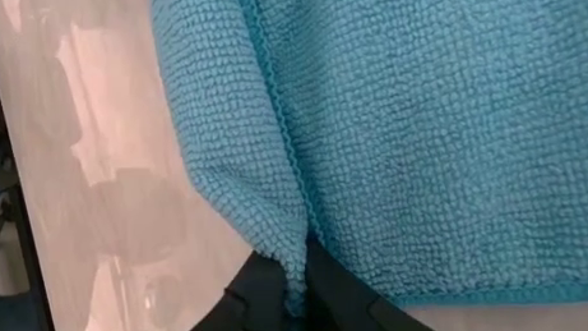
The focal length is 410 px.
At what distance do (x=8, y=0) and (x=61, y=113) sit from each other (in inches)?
2.18

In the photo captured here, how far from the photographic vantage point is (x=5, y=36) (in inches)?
6.30

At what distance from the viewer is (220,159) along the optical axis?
0.332 ft

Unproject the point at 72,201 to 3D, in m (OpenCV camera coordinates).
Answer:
(-0.084, 0.013, 0.149)

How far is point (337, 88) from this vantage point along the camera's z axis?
4.23 inches

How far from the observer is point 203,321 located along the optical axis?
0.06m

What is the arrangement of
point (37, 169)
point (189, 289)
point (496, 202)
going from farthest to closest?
point (37, 169)
point (189, 289)
point (496, 202)

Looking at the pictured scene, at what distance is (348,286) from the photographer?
78 millimetres

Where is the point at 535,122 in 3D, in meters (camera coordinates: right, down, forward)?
(0.052, -0.009, 0.095)

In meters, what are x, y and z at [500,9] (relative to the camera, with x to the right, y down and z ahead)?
(0.045, -0.034, 0.097)

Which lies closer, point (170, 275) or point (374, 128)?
point (374, 128)

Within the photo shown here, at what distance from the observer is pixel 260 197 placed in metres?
0.10

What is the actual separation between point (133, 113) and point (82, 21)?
0.04 meters

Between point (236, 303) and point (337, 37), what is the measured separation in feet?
0.23

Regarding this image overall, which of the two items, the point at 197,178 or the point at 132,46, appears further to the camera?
the point at 132,46

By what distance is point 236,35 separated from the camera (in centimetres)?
10.3

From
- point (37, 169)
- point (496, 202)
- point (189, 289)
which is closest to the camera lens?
point (496, 202)

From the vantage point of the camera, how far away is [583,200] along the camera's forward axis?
91 mm

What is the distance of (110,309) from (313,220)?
0.289ft

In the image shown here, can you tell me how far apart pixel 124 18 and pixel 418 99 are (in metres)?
0.10

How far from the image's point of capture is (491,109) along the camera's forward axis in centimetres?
9.8

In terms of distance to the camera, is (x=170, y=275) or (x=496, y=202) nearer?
(x=496, y=202)

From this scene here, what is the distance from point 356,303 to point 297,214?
0.112 feet
